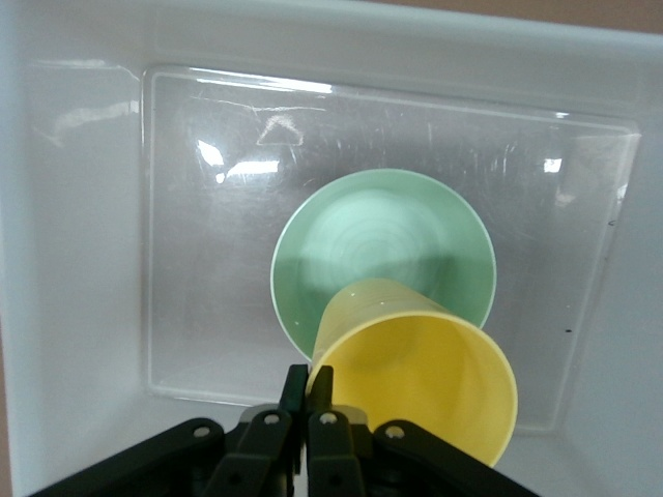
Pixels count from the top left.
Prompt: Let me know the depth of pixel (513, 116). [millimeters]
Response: About 240 mm

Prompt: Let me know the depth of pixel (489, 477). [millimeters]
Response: About 92 mm

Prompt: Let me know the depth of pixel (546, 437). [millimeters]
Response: About 288 mm

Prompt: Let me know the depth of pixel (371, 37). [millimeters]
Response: About 157 mm

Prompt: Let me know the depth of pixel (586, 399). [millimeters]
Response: About 265 mm

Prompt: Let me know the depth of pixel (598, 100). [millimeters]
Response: About 210 mm

